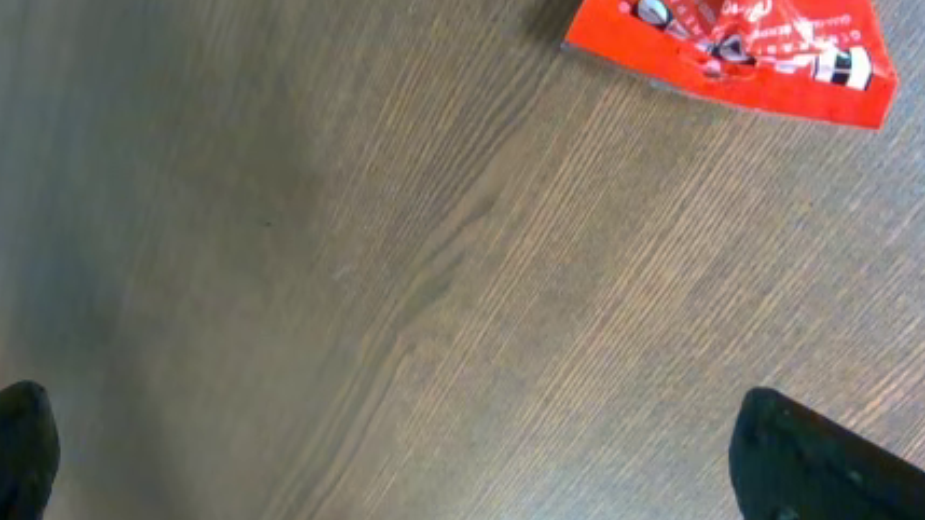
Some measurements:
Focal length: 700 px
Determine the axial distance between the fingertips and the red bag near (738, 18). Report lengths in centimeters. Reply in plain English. The remaining forward travel before the fingers are even with the red bag is 17 centimetres.
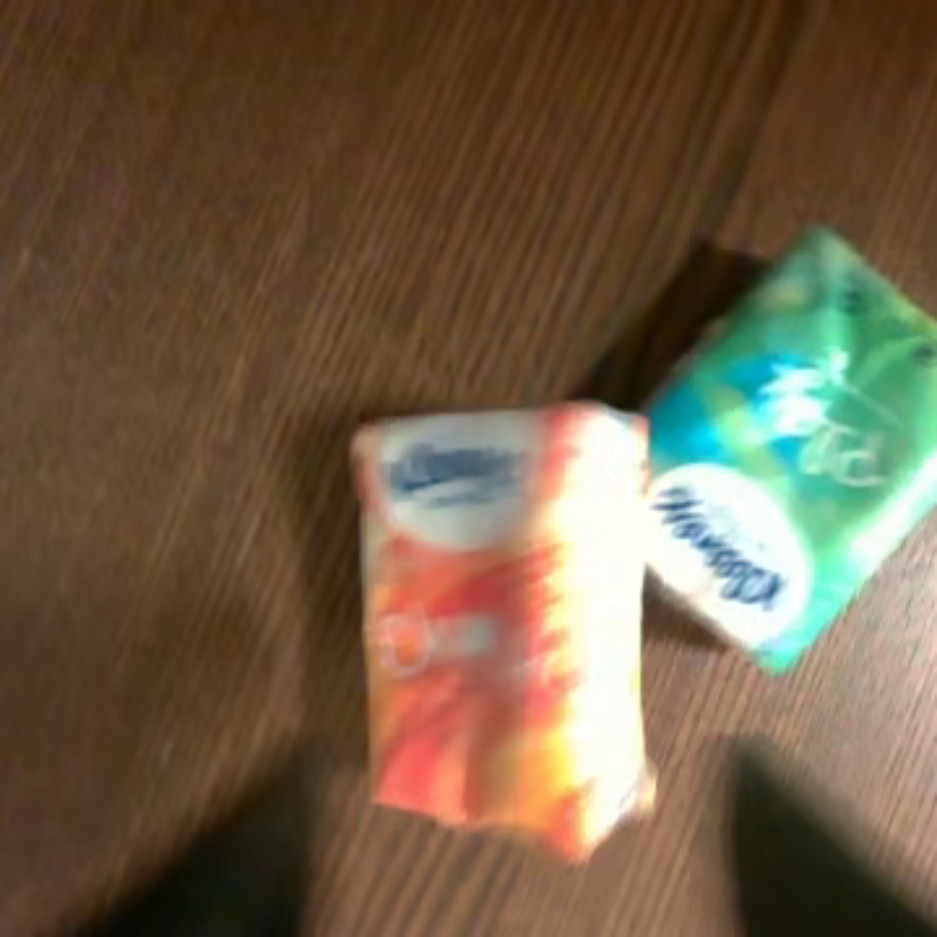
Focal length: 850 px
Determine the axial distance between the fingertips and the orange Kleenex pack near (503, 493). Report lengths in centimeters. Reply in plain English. The remaining forward travel before the fingers are even with the orange Kleenex pack is 6 centimetres.
